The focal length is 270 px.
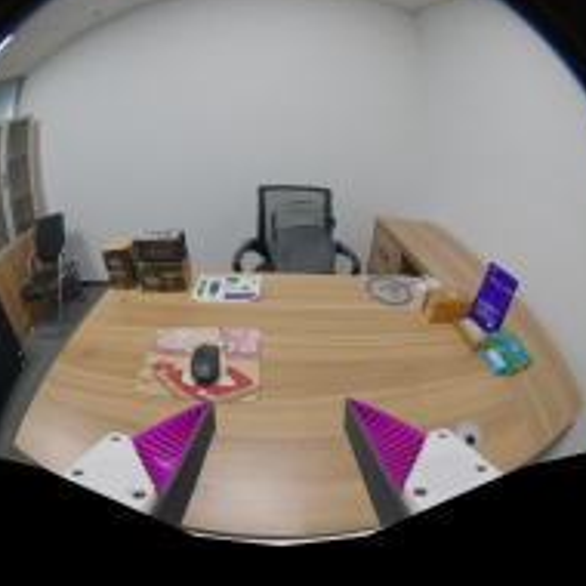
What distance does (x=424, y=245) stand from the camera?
1.210 meters

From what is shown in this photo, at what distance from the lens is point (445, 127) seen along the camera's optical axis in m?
1.293

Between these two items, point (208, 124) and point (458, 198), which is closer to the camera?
point (458, 198)

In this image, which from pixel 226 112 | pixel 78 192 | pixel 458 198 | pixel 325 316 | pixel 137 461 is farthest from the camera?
pixel 78 192

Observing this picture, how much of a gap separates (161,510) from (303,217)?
1427 millimetres

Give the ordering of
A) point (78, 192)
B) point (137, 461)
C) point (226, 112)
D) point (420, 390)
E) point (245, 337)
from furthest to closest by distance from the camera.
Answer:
point (78, 192)
point (226, 112)
point (245, 337)
point (420, 390)
point (137, 461)

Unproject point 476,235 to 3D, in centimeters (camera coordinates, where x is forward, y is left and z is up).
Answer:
(120.1, -101.0, 31.9)

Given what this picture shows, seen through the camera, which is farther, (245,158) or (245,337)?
(245,158)

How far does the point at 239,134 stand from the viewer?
154.8 centimetres

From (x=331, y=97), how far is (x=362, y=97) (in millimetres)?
217

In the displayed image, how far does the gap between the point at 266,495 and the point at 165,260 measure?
64.4 centimetres

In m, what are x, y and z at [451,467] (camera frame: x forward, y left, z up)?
(0.069, -0.059, -0.063)

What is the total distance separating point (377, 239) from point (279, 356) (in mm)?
1206

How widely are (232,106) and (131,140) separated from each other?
0.784m

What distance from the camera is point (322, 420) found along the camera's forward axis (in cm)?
44.5

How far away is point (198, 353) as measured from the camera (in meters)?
0.525

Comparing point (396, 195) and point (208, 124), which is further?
point (396, 195)

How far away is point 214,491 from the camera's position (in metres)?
0.313

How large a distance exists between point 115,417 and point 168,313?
1.110 ft

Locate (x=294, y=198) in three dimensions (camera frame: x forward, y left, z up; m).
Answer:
(1.466, -0.012, 0.533)

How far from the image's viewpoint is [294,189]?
1.464 meters

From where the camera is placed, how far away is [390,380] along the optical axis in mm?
529

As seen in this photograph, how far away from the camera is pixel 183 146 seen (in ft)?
5.088
